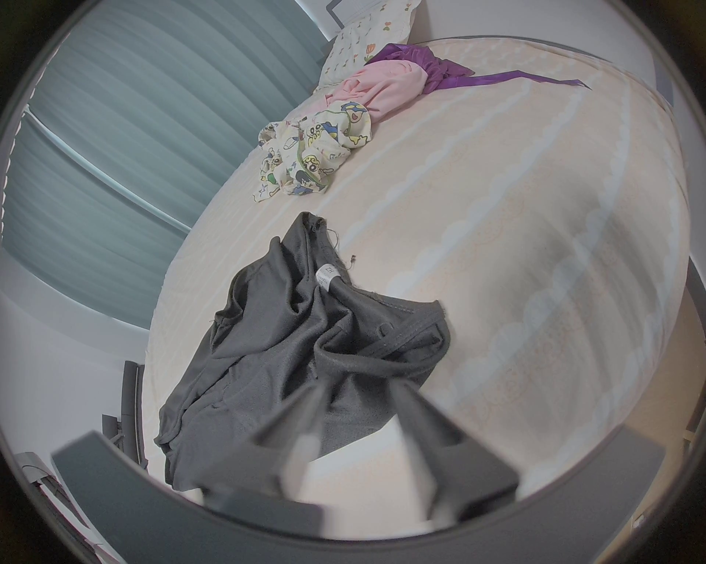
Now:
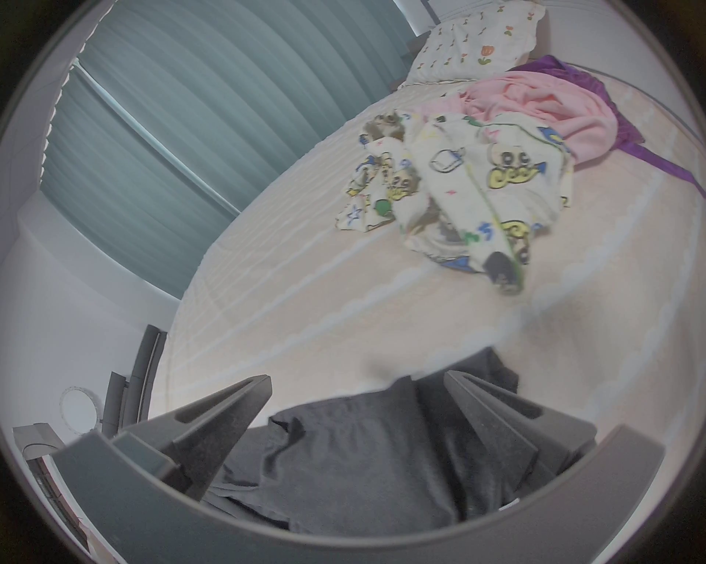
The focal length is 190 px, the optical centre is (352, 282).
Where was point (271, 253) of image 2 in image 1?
[219, 236]
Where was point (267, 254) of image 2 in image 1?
[217, 238]
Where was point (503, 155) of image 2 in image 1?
[310, 130]
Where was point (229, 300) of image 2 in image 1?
[194, 282]
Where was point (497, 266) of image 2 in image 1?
[304, 178]
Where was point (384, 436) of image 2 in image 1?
[266, 270]
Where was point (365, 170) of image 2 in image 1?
[267, 162]
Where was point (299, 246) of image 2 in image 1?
[236, 222]
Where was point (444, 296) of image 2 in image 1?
[298, 207]
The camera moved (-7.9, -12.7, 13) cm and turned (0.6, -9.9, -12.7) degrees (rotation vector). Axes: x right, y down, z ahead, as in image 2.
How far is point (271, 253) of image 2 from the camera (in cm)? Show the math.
Match in image 1: (219, 236)
Lens distortion: too large to triangulate
Estimated depth ≈ 37.1 cm
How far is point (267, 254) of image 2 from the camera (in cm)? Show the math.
Match in image 1: (217, 238)
Lens distortion: too large to triangulate
Estimated depth ≈ 37.8 cm
